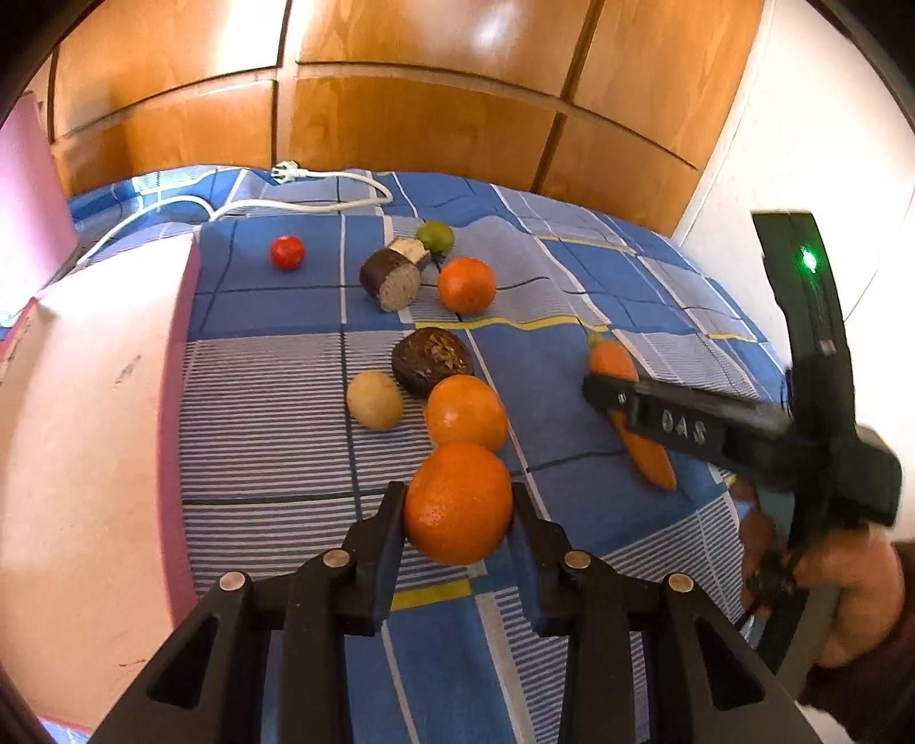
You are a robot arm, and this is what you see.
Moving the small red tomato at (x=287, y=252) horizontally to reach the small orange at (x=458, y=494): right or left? right
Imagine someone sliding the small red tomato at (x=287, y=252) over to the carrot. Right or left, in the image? right
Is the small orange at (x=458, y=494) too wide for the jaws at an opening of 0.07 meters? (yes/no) no
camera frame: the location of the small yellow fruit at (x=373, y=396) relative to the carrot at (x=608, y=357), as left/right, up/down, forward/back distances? 0.132 meters left, 0.024 meters down, 0.052 meters back
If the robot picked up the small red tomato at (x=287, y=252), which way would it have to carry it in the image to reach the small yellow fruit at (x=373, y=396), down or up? down
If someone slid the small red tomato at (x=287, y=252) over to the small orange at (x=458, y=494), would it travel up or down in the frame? down
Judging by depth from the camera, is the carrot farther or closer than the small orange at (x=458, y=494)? farther
